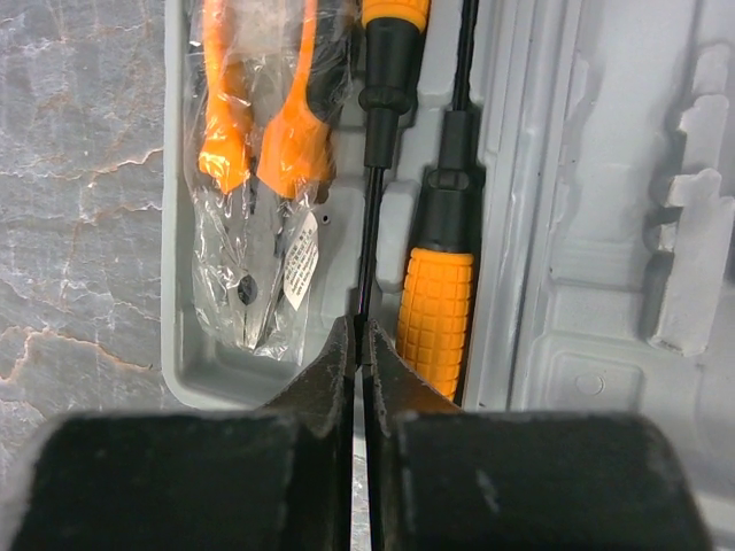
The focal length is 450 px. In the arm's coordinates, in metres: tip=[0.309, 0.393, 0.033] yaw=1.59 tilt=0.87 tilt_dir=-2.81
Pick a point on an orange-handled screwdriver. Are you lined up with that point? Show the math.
Orange-handled screwdriver: at (438, 287)
Going straight down, the gripper lands at: (370, 324)
Gap right in the image ≈ 0.027 m
Gap up in the image ≈ 0.015 m
Image right, in the arm's axes = (cos(yaw), sin(yaw)) = (cos(1.59), sin(1.59)) = (-0.019, 1.000)
Image up, in the arm's axes = (-sin(yaw), cos(yaw)) = (-1.000, -0.019)
Move = gap right × image right + gap up × image up = 0.027 × (-0.019, 1.000) + 0.015 × (-1.000, -0.019) = (-0.016, 0.027) m
New position = tip + move = (0.309, 0.393) + (-0.016, 0.027) = (0.293, 0.420) m
Length of the move = √((-0.016)² + 0.027²) = 0.031 m
Lined up (within 0.02 m)? 0.031 ≥ 0.02, so no
